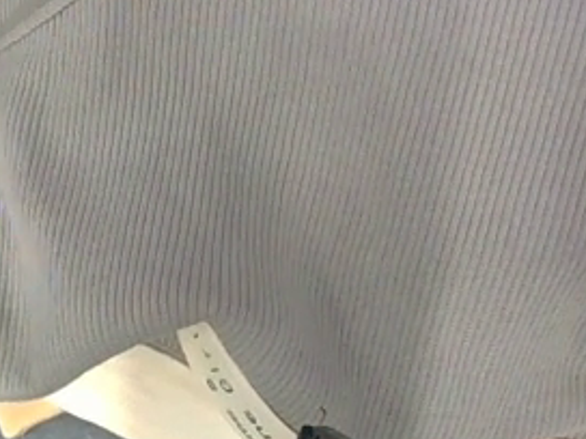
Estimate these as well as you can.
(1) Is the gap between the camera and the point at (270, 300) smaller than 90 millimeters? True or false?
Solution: False
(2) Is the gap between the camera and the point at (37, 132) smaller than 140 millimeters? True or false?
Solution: False
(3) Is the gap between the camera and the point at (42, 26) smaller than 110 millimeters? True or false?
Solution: False
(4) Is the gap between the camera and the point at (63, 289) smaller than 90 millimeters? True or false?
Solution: False
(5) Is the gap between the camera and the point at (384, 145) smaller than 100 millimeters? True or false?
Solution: False
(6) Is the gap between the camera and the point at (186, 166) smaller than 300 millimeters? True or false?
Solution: True
